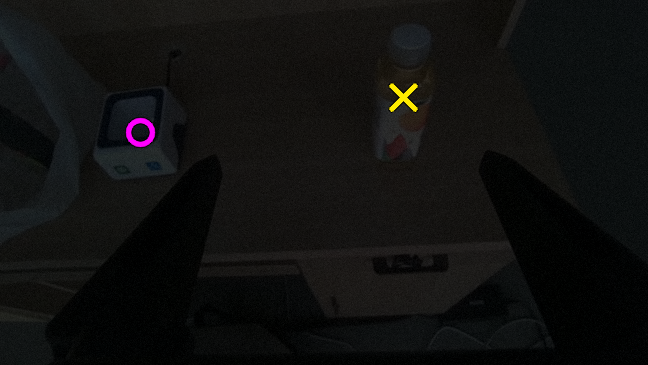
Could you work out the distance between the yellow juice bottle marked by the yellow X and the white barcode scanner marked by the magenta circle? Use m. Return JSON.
{"estimate_m": 0.344}
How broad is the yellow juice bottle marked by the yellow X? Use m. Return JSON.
{"estimate_m": 0.059}
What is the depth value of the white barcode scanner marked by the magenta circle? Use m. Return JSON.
{"estimate_m": 0.444}
